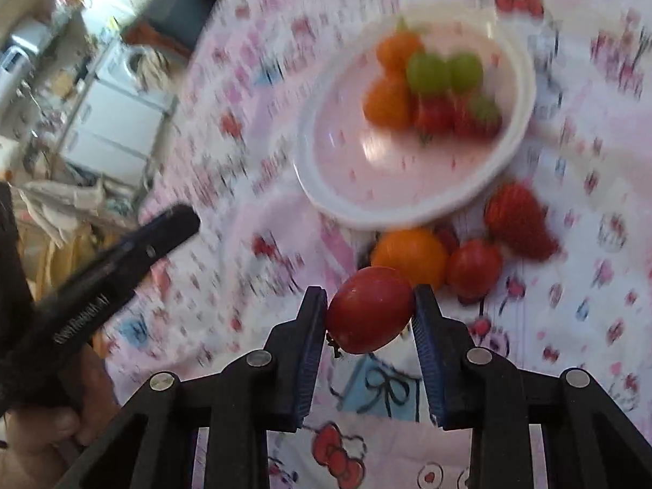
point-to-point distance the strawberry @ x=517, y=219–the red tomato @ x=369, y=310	9 centimeters
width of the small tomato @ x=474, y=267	3 centimeters
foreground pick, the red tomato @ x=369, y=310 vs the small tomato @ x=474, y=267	the red tomato
